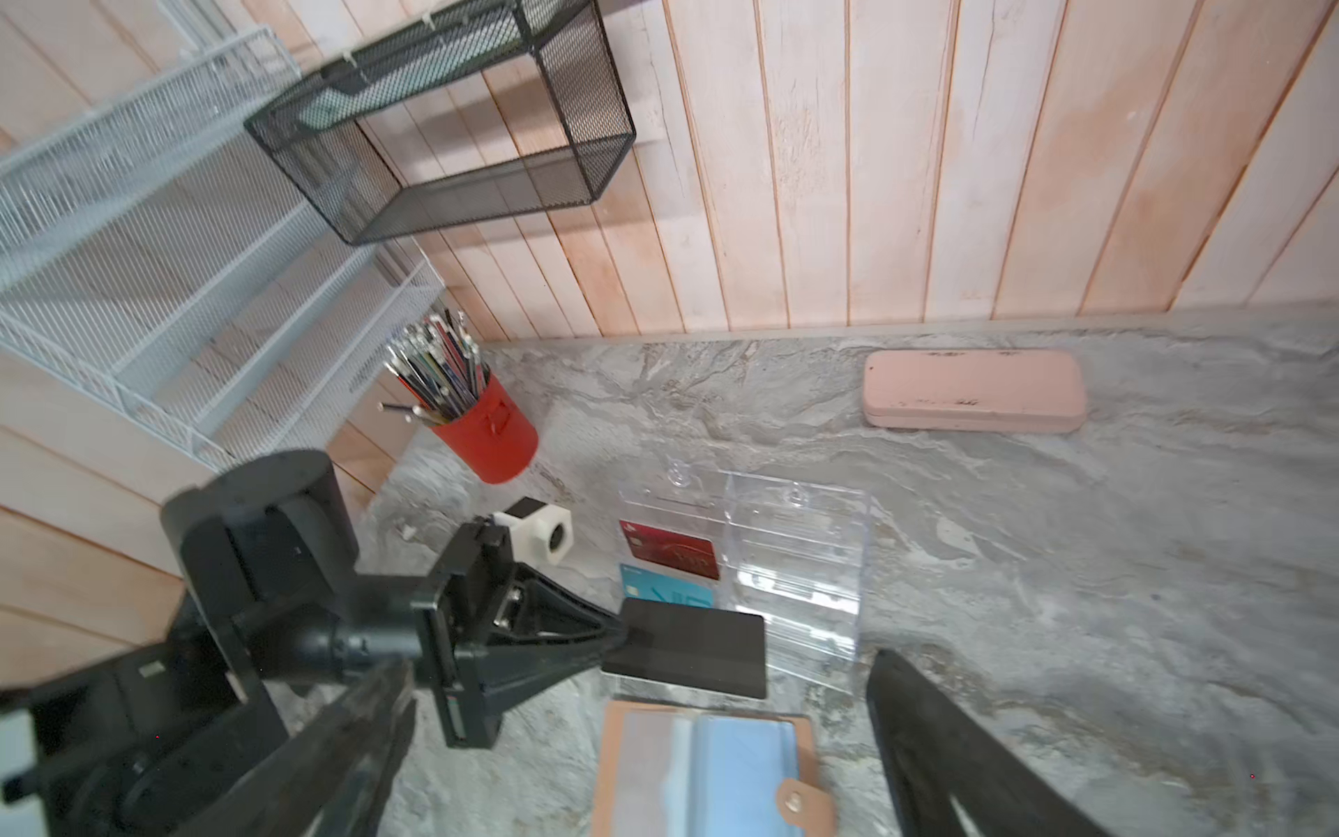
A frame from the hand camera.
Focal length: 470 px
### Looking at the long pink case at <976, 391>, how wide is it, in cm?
About 7.3cm, judging by the image.

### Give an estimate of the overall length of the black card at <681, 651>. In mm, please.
Roughly 75mm at its longest.

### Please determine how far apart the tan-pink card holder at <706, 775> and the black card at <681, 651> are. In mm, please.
approx 159mm

